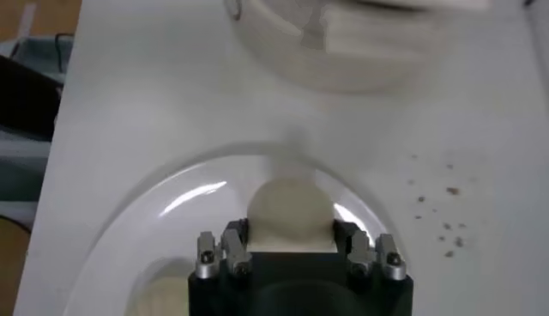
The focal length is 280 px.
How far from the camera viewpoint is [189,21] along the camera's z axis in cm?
34.9

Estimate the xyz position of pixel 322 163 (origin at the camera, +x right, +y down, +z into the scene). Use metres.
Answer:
(0.051, 0.005, 0.318)

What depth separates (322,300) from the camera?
0.419 feet

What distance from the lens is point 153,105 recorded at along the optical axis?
1.046 feet

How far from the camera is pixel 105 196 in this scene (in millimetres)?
290

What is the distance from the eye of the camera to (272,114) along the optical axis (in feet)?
1.075

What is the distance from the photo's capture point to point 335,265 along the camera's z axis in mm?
155

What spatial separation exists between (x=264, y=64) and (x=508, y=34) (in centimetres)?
34.3

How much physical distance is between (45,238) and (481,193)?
1.553 feet

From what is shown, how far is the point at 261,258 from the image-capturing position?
0.162m

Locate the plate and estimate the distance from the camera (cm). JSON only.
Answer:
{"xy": [129, 233], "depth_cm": 26.8}

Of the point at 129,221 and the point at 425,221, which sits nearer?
the point at 129,221

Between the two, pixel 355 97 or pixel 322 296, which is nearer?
pixel 322 296

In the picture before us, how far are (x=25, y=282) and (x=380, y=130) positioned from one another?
398mm

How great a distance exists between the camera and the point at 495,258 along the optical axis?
0.308m

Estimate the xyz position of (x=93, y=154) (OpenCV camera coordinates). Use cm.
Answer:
(-19.8, -0.5, 30.0)

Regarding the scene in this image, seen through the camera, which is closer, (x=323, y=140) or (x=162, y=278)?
(x=162, y=278)

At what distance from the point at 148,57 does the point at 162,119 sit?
83 mm
